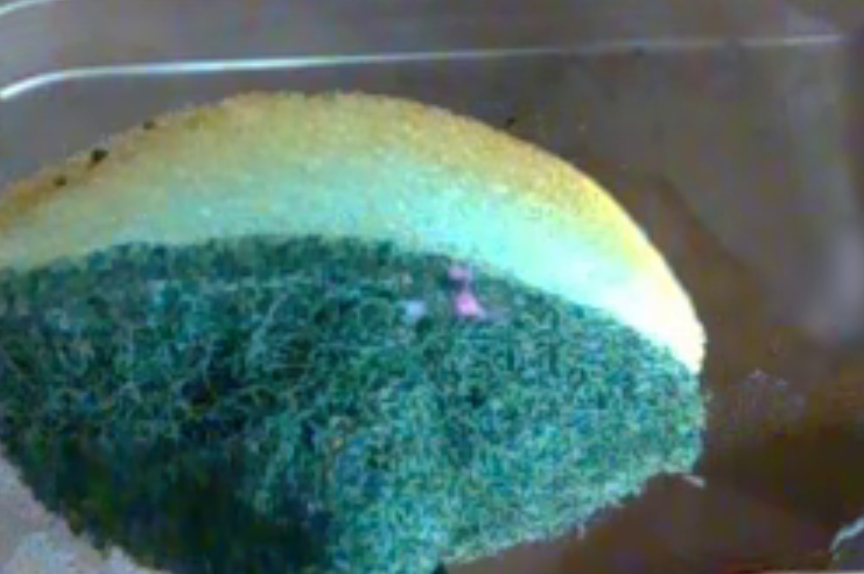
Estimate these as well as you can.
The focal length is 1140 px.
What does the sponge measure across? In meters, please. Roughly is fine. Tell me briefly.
Close to 0.05 m.
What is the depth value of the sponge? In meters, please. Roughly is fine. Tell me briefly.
The camera is 0.08 m from the sponge.
